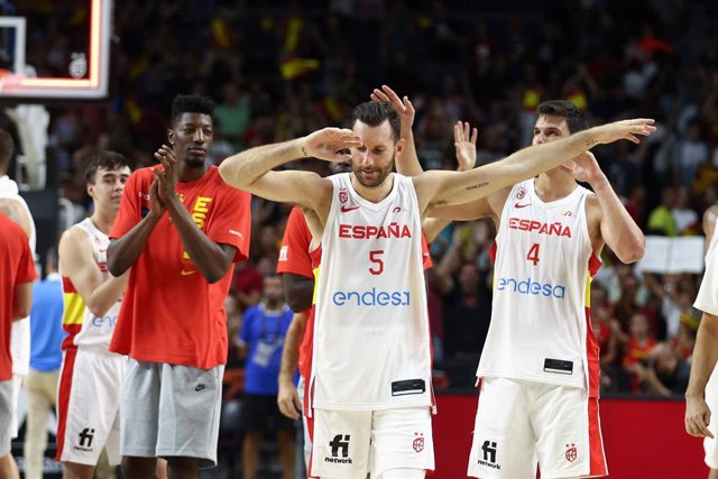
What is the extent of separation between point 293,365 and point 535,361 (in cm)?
303

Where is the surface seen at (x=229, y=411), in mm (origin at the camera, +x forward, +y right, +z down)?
(25859, -1343, 1778)

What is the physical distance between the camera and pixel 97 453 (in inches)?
640

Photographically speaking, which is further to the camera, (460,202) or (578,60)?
(578,60)

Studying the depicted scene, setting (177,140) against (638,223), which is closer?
(177,140)

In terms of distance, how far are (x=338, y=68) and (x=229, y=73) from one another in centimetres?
212

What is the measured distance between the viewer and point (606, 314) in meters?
26.2

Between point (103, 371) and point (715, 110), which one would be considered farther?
point (715, 110)

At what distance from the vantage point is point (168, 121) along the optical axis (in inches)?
1465

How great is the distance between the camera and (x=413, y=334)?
12.7 m

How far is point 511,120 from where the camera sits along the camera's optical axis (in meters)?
37.4

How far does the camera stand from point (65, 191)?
2917 centimetres

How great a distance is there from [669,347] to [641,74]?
1532cm

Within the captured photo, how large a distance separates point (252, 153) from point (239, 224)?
236 centimetres

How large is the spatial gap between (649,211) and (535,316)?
21066 millimetres

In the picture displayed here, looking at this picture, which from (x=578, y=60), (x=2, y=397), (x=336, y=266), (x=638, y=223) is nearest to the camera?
(x=336, y=266)

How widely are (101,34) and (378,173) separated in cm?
750

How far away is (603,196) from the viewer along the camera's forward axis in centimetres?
1346

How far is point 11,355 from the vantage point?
16.6 m

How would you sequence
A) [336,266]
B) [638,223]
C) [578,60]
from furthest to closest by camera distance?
[578,60]
[638,223]
[336,266]

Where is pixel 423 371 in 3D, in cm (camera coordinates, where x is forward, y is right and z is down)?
(1270, 33, 67)

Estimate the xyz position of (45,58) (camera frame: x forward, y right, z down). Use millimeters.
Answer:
(36437, -4578, -2637)

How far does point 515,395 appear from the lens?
13.6 metres
